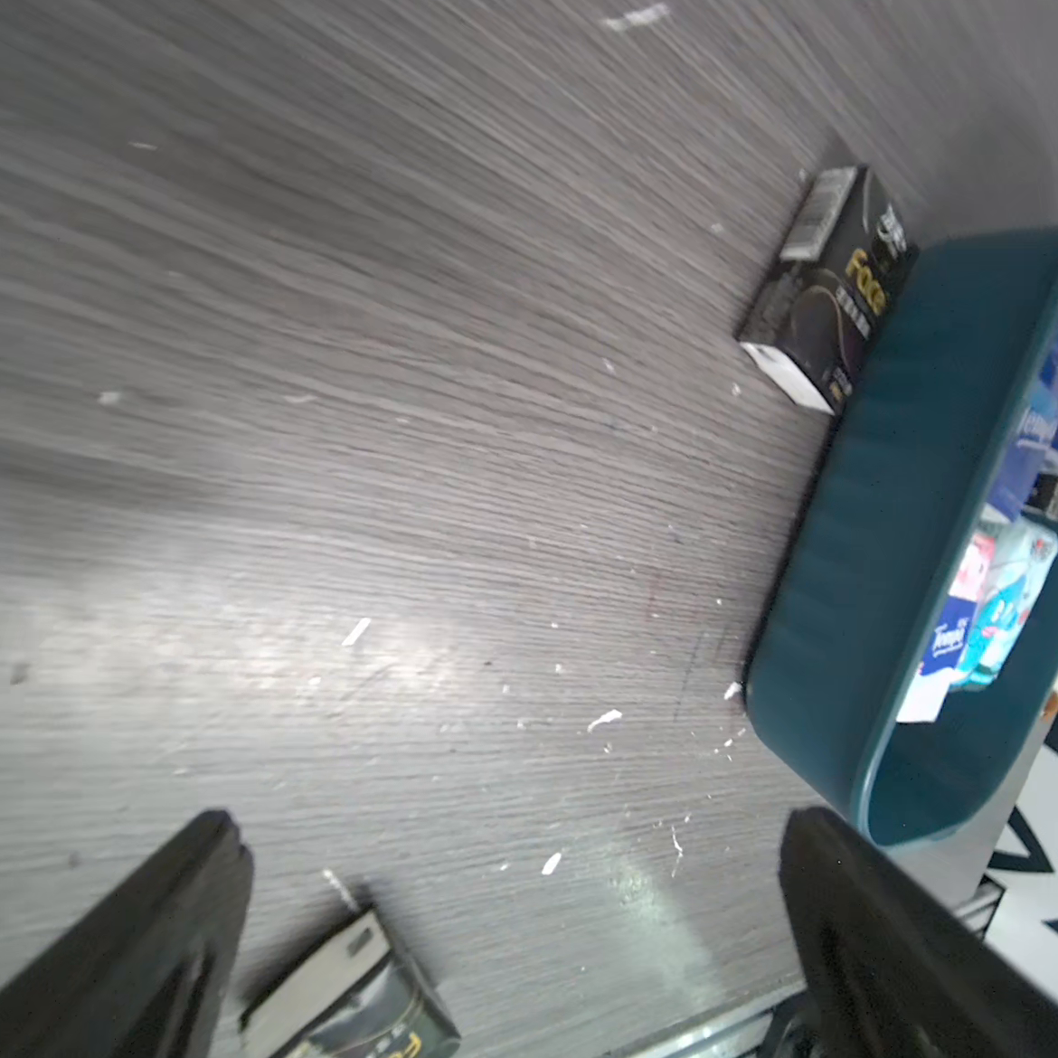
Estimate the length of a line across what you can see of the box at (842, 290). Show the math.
Actual size ≈ 4.4 cm
Endpoints: (778, 258), (887, 313)
Size in the image = √((887 - 778)² + (313 - 258)²) = 122 px
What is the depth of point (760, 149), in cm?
19.5
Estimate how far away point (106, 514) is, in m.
0.130
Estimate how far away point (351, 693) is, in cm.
17.3
